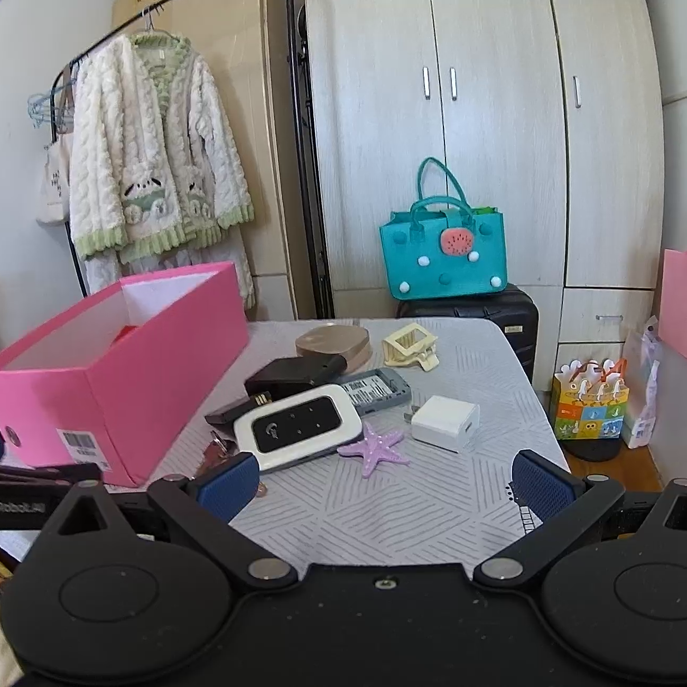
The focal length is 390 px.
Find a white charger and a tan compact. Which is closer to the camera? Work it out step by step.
White charger: at (446, 423), depth ≈ 28.6 cm
Tan compact: at (333, 341), depth ≈ 41.5 cm
Comparison: 28.6 < 41.5
Closer to the camera: white charger
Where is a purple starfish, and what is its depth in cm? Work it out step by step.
Location: (375, 447)
Edges: (348, 457), (403, 436)
Size in the image = √((403 - 348)² + (457 - 436)²) = 59 px
Real size ≈ 4.4 cm
Depth = focal length × real size / size in the image = 390 × 4.4 / 59 = 29.1 cm
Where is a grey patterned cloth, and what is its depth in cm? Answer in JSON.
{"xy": [417, 508], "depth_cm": 24.1}
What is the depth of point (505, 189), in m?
0.97
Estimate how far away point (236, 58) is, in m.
0.90
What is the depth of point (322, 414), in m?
0.30
